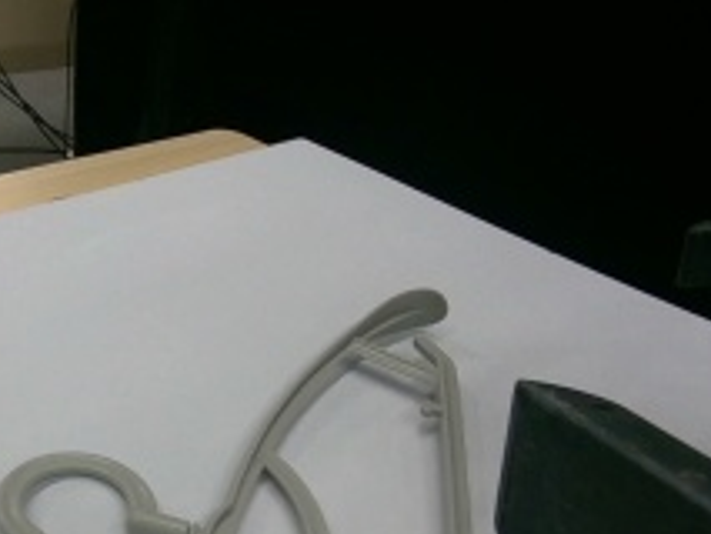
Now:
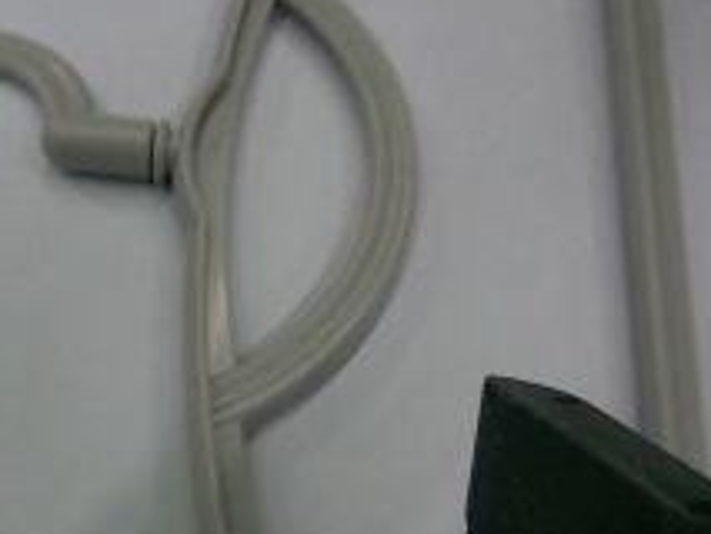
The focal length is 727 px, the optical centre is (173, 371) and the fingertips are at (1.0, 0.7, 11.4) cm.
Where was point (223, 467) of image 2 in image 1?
out of view
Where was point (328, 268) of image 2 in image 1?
out of view
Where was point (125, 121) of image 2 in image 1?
[174, 519]
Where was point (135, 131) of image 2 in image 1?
[179, 525]
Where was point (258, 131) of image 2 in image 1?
out of view
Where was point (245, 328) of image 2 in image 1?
out of view
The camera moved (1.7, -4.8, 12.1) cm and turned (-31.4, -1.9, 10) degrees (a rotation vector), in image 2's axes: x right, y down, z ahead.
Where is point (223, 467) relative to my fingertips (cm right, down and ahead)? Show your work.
In image 1: out of view, so can't triangulate
Depth by eye ≈ 13.9 cm
Right of the camera = (x − centre x) × depth ÷ focal length = (223 − 173) × 13.9 ÷ 727 = 1.0 cm
Down from the camera = (y − centre y) × depth ÷ focal length = (467 − 371) × 13.9 ÷ 727 = 1.8 cm
From the fingertips = (right, down, depth) − fingertips = (1.0, 1.8, 13.9) − (1.0, 0.7, 11.4) = (0.0, 1.1, 2.5) cm
Would closing now pinch that exact spot? no
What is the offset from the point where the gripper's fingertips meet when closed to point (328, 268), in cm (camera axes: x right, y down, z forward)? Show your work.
In image 1: out of view, so can't triangulate
Depth by eye ≈ 16.0 cm
Right of the camera = (x − centre x) × depth ÷ focal length = (328 − 173) × 16.0 ÷ 727 = 3.4 cm
Down from the camera = (y − centre y) × depth ÷ focal length = (268 − 371) × 16.0 ÷ 727 = -2.3 cm
From the fingertips = (right, down, depth) − fingertips = (3.4, -2.3, 16.0) − (1.0, 0.7, 11.4) = (2.4, -3.0, 4.6) cm
Would closing now pinch that exact spot? no
